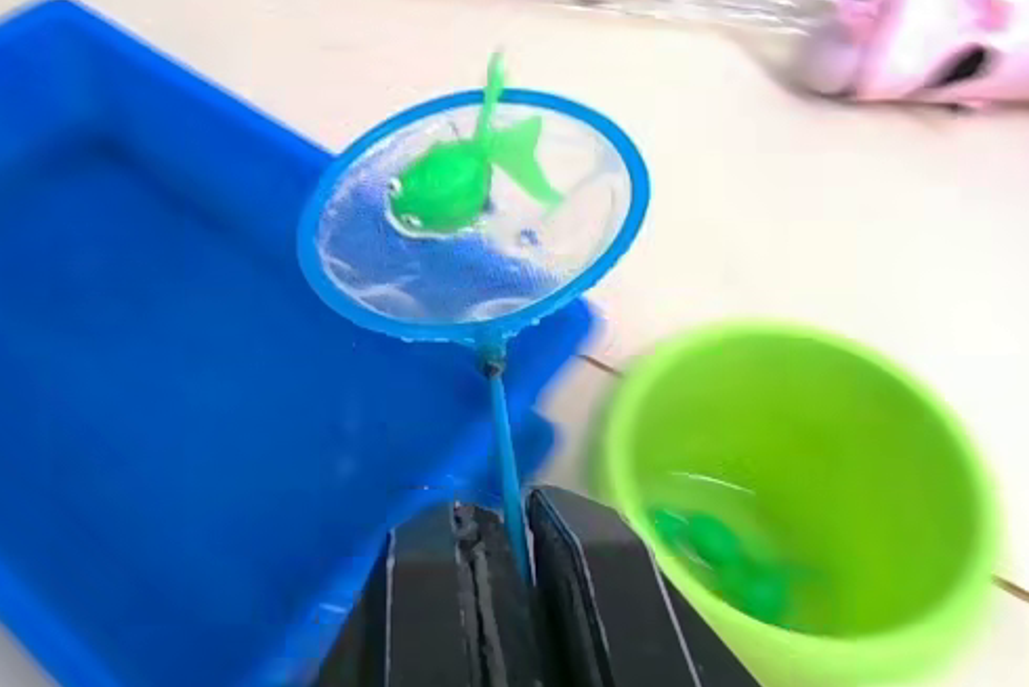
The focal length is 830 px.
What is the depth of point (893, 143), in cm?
42.6
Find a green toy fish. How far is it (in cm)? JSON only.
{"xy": [442, 192], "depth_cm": 18.0}
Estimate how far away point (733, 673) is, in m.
0.064
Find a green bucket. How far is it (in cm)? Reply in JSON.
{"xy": [769, 391], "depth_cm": 26.9}
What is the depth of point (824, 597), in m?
0.274
